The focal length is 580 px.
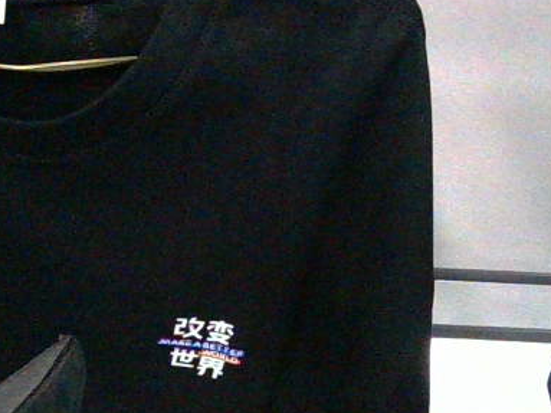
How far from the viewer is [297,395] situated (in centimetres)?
34.5

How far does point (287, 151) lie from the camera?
0.27 metres

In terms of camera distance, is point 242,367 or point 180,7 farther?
point 242,367

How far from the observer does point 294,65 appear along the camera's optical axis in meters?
0.26

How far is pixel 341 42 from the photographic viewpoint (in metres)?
0.25

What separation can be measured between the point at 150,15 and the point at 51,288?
0.471ft

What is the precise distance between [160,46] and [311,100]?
0.227 feet

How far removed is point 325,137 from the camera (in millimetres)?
265

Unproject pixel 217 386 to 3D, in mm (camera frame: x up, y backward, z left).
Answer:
(-105, -327, 34)

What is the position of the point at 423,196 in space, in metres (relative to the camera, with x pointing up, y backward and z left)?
(0.005, -0.288, -0.073)

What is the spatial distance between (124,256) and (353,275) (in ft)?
0.40

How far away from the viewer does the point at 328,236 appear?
0.982 ft

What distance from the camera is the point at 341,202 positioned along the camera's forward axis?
0.29 m

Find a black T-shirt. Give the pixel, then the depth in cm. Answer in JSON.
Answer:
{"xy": [89, 219], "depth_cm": 27.5}

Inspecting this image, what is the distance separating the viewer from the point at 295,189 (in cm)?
27.5

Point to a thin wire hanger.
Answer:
[20,68]

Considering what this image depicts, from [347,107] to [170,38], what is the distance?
3.19 inches
